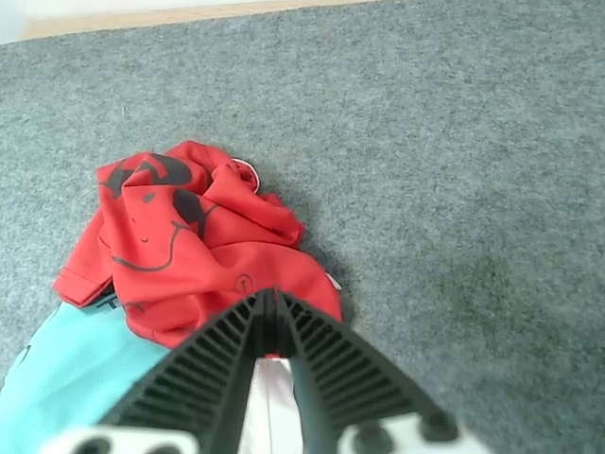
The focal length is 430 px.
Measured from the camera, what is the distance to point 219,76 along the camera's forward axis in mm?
407

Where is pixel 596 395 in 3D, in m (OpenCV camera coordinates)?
(0.175, 0.100, 0.253)

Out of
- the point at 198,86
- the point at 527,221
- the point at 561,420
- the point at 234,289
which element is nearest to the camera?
the point at 234,289

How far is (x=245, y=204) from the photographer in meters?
0.272

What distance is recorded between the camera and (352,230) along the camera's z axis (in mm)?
321

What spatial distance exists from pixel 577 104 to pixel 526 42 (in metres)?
0.072

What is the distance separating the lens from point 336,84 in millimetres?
378

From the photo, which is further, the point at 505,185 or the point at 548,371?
the point at 505,185

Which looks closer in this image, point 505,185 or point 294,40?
point 505,185

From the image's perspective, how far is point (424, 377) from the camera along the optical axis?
274 millimetres

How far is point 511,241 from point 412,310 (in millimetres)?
85

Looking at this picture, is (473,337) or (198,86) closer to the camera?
(473,337)

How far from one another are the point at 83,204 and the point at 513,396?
362 millimetres

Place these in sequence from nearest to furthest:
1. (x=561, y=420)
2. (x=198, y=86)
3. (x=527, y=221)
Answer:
(x=561, y=420)
(x=527, y=221)
(x=198, y=86)

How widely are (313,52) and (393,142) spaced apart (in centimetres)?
12.5

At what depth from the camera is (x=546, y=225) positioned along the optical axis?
29.7 centimetres

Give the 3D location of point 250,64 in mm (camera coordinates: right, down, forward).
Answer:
(-48, -154, 406)

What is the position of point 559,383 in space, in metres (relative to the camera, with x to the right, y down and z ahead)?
(0.156, 0.094, 0.259)

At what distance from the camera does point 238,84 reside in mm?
398

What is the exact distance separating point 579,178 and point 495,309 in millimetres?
117

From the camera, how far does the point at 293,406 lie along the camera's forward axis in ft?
0.842

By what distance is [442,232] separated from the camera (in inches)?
12.13

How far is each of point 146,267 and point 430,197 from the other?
0.676 ft
